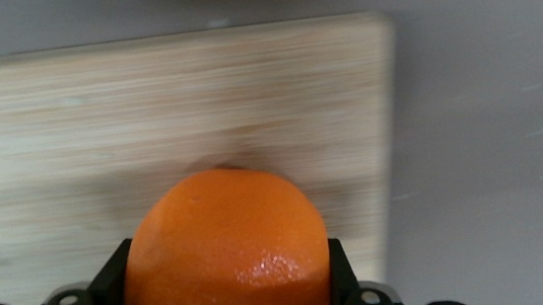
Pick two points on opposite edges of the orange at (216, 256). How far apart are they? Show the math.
Actual span ≈ 6.5 cm
Edge pixels: (128, 256), (328, 256)
Apparent span = 328 − 128 = 200 px
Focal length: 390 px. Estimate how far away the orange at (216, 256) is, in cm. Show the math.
Depth = focal length × actual span / apparent span = 390 × 6.5 / 200 = 12.7 cm
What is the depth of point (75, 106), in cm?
14.3
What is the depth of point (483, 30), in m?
0.156
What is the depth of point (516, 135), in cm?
17.9
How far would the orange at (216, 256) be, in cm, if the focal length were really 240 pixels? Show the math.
Depth = focal length × actual span / apparent span = 240 × 6.5 / 200 = 7.8 cm
